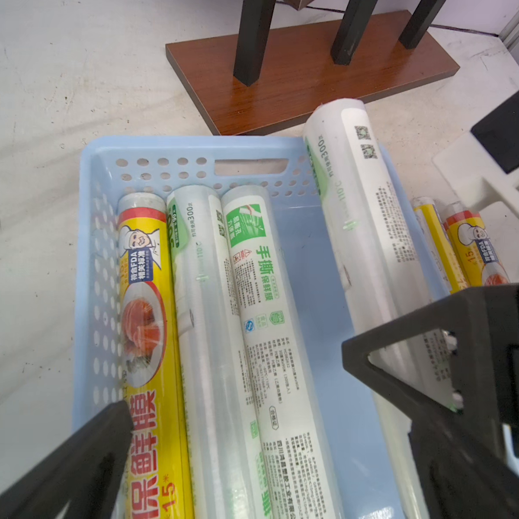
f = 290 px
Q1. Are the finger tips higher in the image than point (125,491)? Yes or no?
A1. Yes

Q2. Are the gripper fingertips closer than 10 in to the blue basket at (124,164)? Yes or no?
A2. Yes

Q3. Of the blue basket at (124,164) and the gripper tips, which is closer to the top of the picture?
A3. The blue basket at (124,164)

